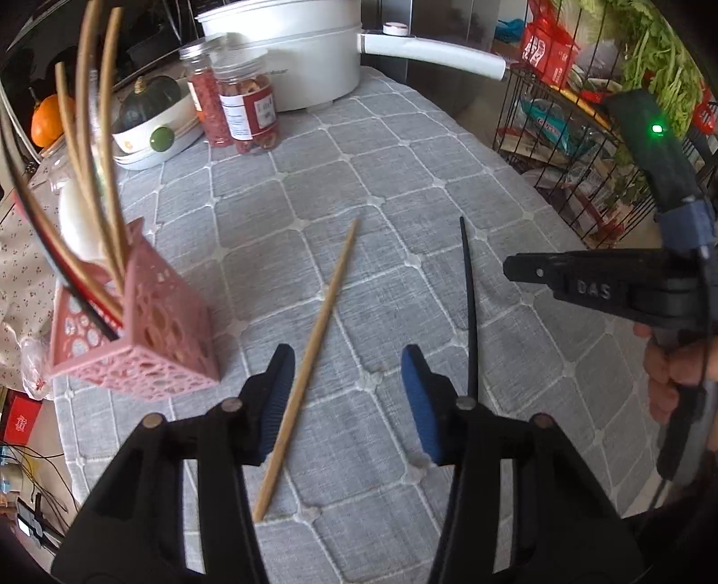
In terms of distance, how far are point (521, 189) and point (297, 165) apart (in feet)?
0.804

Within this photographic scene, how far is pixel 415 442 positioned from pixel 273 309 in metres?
0.133

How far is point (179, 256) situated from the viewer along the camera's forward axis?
0.712 ft

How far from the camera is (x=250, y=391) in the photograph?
0.279 feet

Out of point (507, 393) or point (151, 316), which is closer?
point (151, 316)

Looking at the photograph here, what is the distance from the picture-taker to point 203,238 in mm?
225

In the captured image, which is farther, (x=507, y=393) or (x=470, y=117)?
(x=470, y=117)

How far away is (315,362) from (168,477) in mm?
128

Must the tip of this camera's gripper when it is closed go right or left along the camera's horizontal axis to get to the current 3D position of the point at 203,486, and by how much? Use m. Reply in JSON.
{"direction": "left", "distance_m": 0.033}

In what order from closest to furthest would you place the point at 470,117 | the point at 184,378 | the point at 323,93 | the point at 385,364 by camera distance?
the point at 184,378 < the point at 385,364 < the point at 323,93 < the point at 470,117

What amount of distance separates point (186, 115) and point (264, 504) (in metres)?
0.396

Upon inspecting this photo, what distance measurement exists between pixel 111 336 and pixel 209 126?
26.1 cm

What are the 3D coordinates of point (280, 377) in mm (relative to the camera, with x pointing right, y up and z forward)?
(-25, -36, 97)

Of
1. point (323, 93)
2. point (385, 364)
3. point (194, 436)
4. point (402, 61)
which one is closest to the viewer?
point (194, 436)

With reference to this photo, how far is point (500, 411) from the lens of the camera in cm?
15.1

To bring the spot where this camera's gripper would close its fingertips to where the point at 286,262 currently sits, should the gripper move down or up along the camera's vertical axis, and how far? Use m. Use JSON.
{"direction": "up", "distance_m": 0.050}

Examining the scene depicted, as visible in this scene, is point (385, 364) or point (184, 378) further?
point (385, 364)

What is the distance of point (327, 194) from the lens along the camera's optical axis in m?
0.246

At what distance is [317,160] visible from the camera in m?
0.270

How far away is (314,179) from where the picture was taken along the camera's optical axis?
0.839 feet

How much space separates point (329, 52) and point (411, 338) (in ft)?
1.086

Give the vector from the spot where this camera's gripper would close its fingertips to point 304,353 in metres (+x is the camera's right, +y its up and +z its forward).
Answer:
(-0.028, -0.013, 0.048)

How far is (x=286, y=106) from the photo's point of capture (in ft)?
0.977

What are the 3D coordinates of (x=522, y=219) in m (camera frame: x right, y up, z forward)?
(0.173, 0.062, 0.229)

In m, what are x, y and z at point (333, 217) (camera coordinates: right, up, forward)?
(-0.012, 0.056, 0.233)

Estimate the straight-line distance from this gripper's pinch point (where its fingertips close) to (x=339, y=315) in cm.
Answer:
6.3

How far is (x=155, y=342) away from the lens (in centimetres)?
10.7
